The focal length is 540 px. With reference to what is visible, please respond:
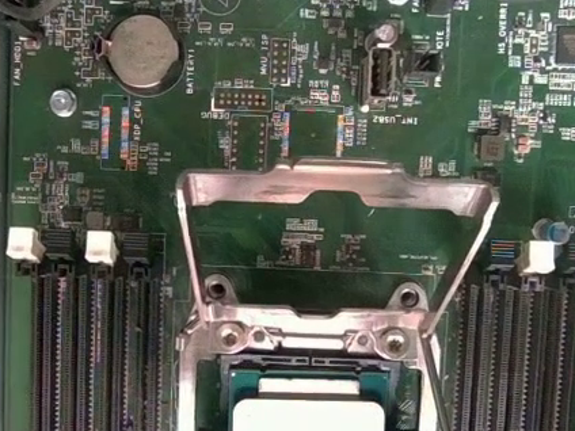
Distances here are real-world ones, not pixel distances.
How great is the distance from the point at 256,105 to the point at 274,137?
1.1cm

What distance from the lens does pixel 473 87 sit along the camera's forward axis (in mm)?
158

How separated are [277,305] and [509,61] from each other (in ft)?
0.319

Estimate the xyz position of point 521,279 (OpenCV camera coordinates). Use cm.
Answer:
(6.5, 1.8, 14.9)

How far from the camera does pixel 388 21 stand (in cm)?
15.6

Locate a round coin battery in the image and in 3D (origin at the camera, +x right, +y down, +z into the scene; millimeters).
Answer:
(143, 53), at (-40, -45, 150)

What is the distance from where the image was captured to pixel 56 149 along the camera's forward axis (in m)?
0.156

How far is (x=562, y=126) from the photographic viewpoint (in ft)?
0.519

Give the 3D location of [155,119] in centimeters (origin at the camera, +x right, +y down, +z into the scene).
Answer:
(-3.9, -2.8, 15.6)

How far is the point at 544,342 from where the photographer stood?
15.4 cm

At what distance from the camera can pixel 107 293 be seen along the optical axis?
15.2cm

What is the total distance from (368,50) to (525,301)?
0.277ft

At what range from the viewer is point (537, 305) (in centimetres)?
15.4

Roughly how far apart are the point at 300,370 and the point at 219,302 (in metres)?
0.030

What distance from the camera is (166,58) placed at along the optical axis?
151 millimetres
